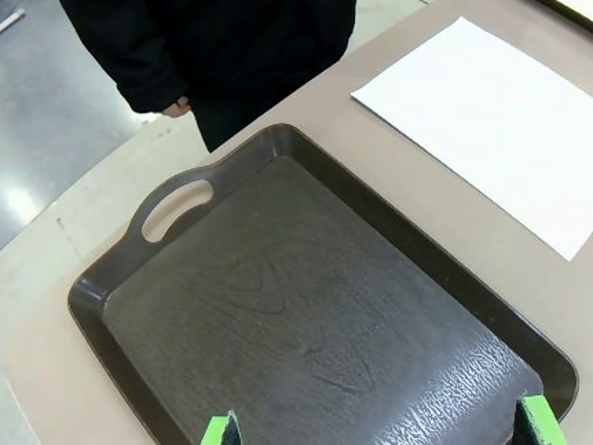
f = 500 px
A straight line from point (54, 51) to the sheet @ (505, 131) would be 239.2 centimeters long.
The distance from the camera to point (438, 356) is 36.9 centimeters.
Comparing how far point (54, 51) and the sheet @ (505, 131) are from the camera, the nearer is the sheet @ (505, 131).
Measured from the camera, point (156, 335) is 41.5 centimeters away.
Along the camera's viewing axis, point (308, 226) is 44.6 centimeters out.
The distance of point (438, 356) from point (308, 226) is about 16.2 centimeters.
